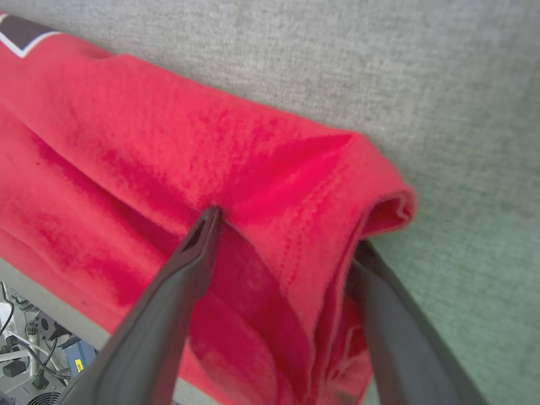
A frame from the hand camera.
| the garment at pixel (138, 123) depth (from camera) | 10.5 cm |
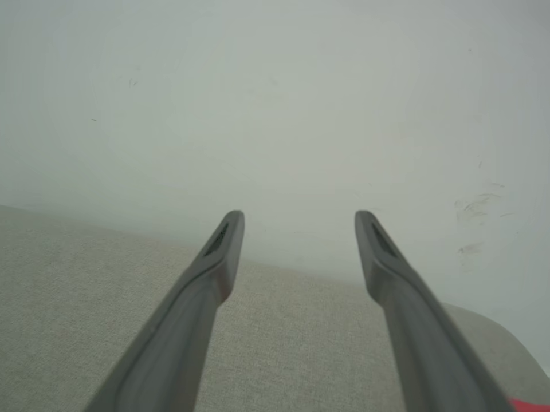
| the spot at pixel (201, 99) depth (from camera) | 58.4 cm |
